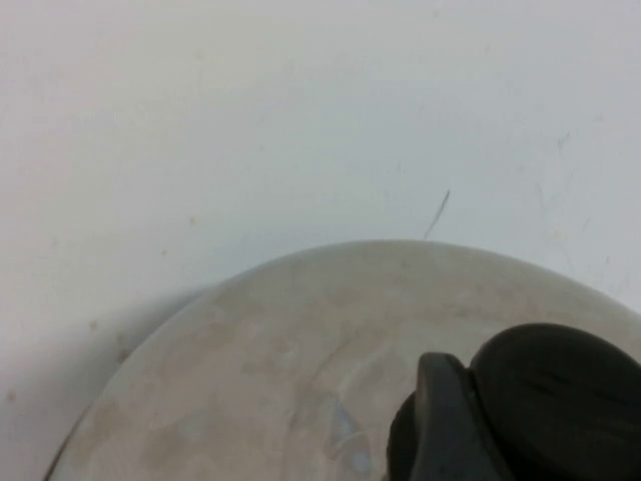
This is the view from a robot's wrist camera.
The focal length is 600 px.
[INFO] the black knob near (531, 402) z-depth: 9.4 centimeters.
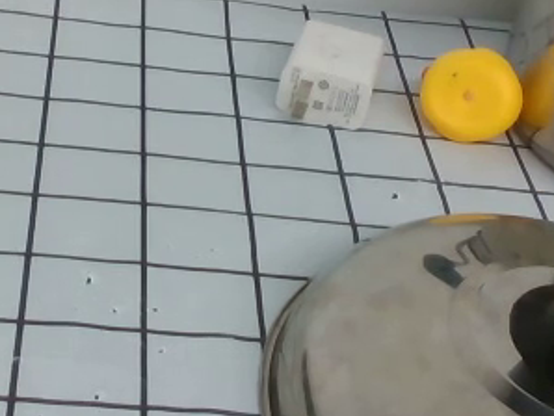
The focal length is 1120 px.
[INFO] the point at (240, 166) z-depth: 52.1 centimeters.
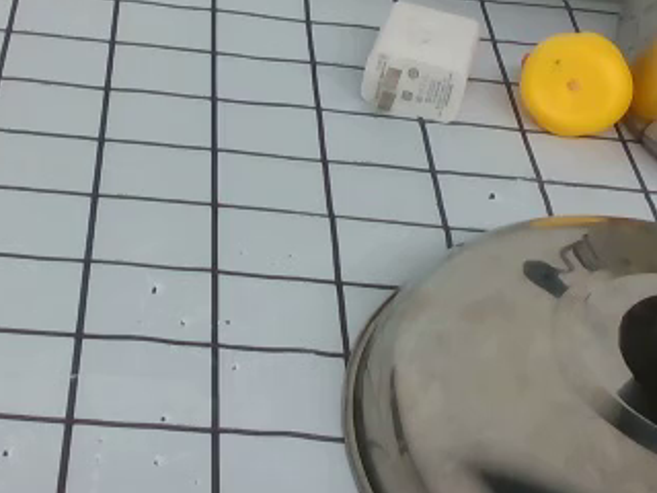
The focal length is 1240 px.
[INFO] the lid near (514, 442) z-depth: 36.5 centimeters.
